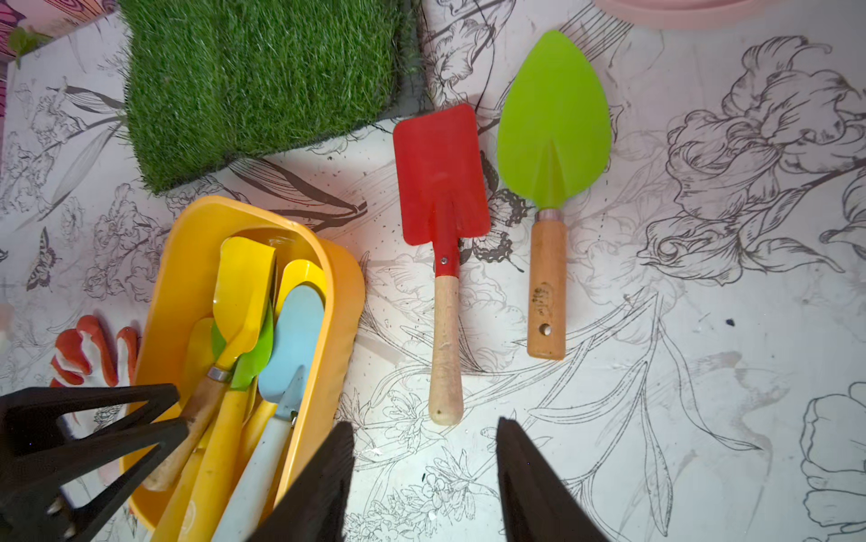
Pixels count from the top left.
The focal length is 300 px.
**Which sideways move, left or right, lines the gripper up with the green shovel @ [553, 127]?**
right

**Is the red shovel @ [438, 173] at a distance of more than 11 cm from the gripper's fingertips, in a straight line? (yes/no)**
Yes

